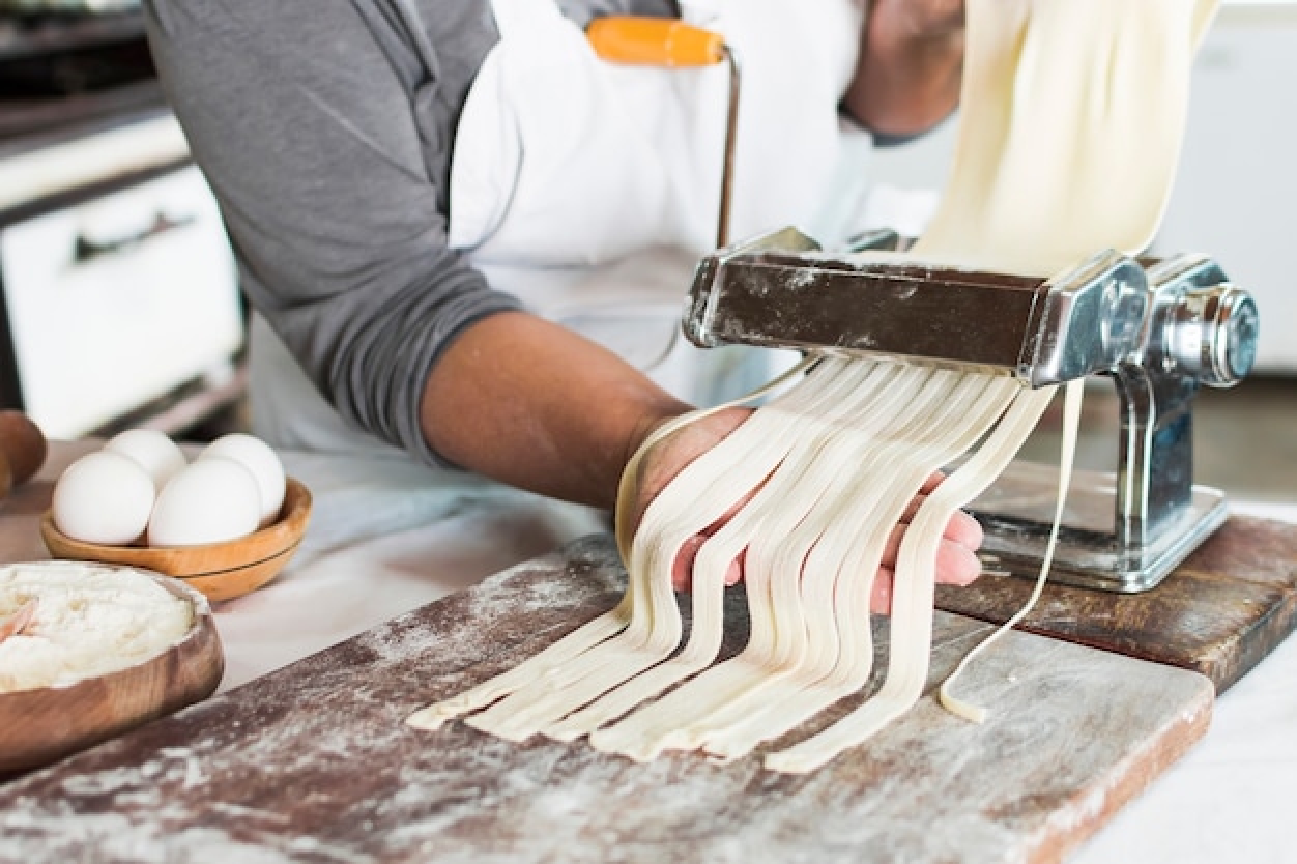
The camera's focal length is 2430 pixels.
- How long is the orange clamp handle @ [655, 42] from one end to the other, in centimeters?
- approx. 6.6 cm
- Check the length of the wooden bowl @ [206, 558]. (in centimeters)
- approx. 10.5 cm
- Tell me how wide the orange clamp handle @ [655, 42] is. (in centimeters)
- approx. 2.2 cm
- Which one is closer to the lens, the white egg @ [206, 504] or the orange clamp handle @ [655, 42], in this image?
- the white egg
